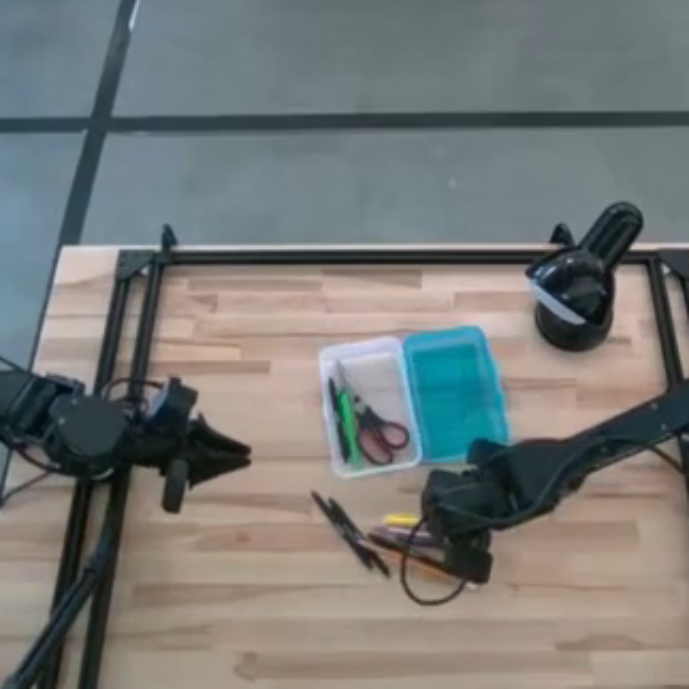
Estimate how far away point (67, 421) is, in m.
0.698
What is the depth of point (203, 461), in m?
0.815
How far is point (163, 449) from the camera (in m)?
0.792
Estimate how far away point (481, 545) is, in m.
0.886
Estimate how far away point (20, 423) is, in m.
0.744
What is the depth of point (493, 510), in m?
0.763
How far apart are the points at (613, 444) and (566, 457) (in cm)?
5.1
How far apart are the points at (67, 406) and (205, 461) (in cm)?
17.7
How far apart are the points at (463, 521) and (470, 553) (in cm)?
11.8
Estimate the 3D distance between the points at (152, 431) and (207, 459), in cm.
7.4
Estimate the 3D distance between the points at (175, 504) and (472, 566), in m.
0.373
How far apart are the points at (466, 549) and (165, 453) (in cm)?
39.0
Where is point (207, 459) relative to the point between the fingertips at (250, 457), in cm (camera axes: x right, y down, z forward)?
-4.4, -0.3, -3.6
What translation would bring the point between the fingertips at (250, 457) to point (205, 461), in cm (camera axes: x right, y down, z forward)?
-4.7, 0.0, -3.5
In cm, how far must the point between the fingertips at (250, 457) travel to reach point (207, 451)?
6.1
